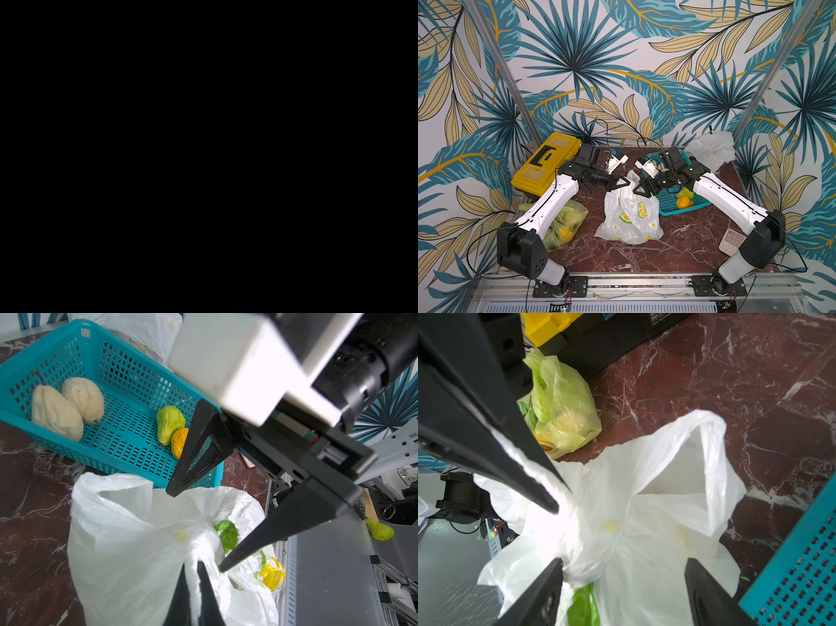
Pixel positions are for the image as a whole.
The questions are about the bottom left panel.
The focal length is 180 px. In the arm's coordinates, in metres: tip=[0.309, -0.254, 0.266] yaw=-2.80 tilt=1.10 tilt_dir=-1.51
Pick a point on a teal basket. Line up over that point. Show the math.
Teal basket: at (30, 356)
Where the gripper would land: (121, 579)
Error right in the picture ≈ -0.197 m
Error up in the picture ≈ 0.260 m
Picture right, in the arm's axes = (cos(yaw), sin(yaw)) = (cos(-2.80), sin(-2.80)) = (-0.942, -0.335)
Picture up, in the arm's axes = (-sin(yaw), cos(yaw)) = (0.335, -0.942)
Move = error right * picture right + error up * picture up = -0.197 * (-0.942, -0.335) + 0.260 * (0.335, -0.942) = (0.273, -0.179) m
Goal = tip + move = (0.309, -0.254) + (0.273, -0.179) = (0.582, -0.433) m
Distance to move = sqrt(0.273^2 + (-0.179)^2) = 0.326 m
Lined up already (within 0.02 m)? 0.326 >= 0.02, so no
